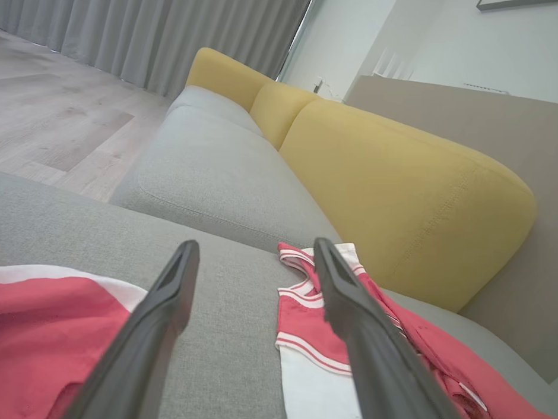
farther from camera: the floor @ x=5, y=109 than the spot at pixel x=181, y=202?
yes
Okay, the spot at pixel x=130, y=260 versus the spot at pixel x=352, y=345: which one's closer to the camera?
spot at pixel x=352, y=345
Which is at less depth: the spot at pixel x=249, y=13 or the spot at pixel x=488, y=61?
spot at pixel x=488, y=61
